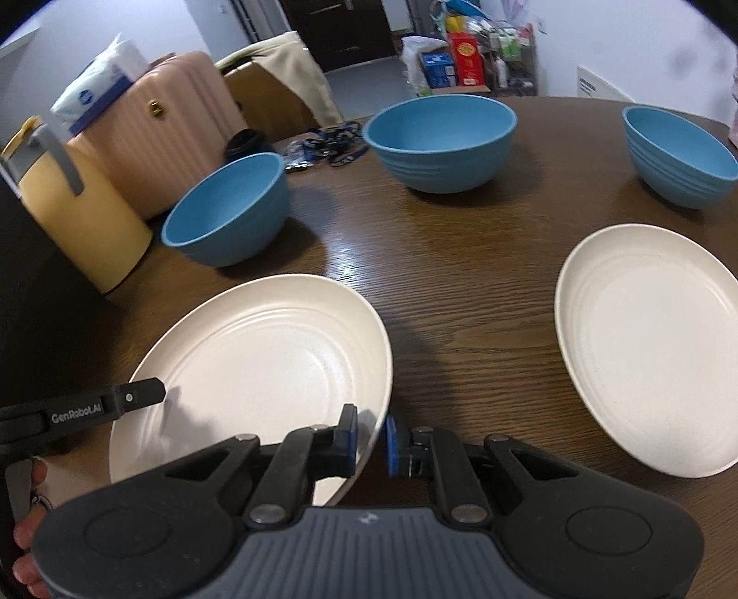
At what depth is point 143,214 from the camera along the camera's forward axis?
485 mm

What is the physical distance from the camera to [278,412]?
17.7 cm

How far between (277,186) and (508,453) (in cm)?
29.3

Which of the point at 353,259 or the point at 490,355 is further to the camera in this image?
the point at 353,259

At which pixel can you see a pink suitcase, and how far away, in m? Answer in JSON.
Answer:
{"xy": [161, 129], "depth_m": 0.358}

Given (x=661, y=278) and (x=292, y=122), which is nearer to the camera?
(x=661, y=278)

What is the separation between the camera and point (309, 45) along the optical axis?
327.4 centimetres

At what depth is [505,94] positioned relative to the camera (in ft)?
4.879

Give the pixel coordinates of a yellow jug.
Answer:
(79, 217)

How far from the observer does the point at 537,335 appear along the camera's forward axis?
0.216 metres

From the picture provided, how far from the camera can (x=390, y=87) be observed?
2.638m

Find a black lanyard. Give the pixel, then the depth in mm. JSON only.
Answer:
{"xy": [323, 142], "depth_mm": 435}

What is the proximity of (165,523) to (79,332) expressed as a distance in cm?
48.3

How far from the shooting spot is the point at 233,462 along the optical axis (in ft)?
0.240

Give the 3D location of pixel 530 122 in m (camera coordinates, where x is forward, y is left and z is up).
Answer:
(0.370, -0.221, 0.288)

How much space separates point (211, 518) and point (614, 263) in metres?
0.284

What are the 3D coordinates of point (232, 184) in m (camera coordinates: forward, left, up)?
(0.361, 0.164, 0.177)

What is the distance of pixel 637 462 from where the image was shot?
0.150 metres

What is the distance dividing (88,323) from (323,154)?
418 millimetres

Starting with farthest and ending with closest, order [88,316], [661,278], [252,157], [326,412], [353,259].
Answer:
[88,316] > [252,157] > [353,259] > [661,278] > [326,412]
